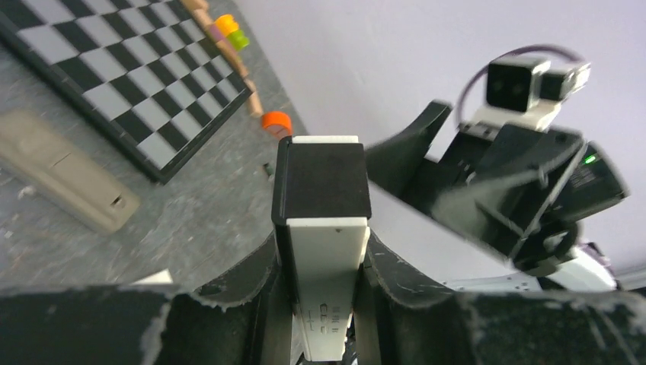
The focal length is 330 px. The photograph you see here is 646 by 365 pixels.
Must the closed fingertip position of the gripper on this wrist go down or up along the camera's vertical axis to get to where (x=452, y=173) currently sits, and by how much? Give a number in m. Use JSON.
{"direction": "up", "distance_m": 0.027}

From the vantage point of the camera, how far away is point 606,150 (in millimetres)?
660

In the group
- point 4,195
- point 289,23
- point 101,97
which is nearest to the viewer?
point 4,195

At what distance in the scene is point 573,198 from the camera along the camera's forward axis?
283 mm

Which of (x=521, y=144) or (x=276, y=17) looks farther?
(x=276, y=17)

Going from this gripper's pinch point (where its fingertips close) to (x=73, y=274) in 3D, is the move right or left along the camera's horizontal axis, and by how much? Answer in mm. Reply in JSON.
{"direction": "left", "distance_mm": 219}

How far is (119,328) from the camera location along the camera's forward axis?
0.103ft

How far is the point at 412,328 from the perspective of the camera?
4.8 cm

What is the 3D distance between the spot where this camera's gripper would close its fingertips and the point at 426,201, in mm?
159

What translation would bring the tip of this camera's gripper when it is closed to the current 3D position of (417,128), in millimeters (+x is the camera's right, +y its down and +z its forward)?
(81, -68, 145)

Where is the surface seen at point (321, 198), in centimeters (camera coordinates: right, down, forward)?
(-0.2, 0.4, 8.0)

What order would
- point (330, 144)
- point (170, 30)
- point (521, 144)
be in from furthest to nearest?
point (170, 30)
point (521, 144)
point (330, 144)

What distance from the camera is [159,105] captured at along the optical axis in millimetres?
417

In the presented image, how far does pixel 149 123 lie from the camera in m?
0.39

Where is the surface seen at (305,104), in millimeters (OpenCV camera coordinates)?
(-58, -200, 832)

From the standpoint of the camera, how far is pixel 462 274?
0.83m

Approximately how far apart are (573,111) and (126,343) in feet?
2.71

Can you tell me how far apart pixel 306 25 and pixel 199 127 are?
455mm

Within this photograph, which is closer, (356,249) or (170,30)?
(356,249)

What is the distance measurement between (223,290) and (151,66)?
45.4 cm

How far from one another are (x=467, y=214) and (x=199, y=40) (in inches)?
20.64

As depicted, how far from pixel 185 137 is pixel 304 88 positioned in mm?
448

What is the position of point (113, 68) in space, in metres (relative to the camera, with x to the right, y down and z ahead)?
(-0.251, -0.135, 0.382)

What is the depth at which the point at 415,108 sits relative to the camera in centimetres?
75.3

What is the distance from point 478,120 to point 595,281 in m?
0.31

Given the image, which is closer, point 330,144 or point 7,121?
point 330,144

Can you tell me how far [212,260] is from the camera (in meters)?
0.41
